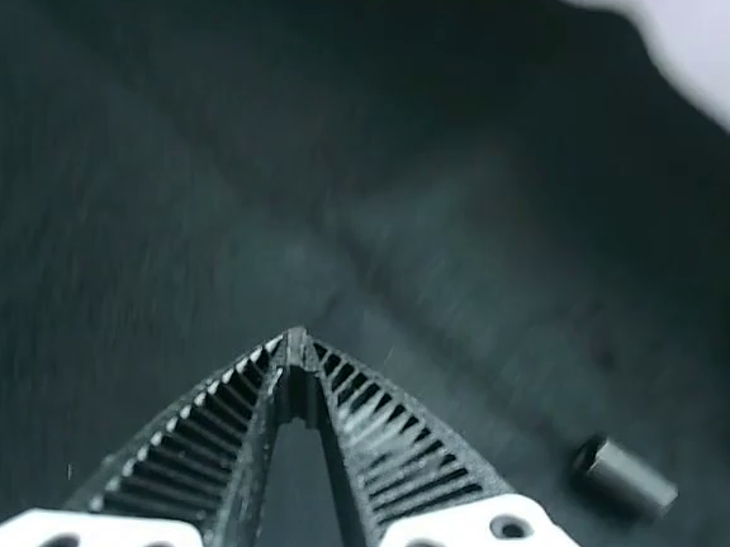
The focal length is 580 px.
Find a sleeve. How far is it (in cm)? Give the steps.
Pixel: (624, 477)
Edge pixels: (609, 500), (638, 457)
Size in pixels = √((638 - 609)² + (500 - 457)²) = 52 px
Real size ≈ 2.0 cm
Depth = focal length × real size / size in pixels = 580 × 2.0 / 52 = 22.3 cm
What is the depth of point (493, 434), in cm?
22.8
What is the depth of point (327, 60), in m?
0.300
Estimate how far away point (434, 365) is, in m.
0.235
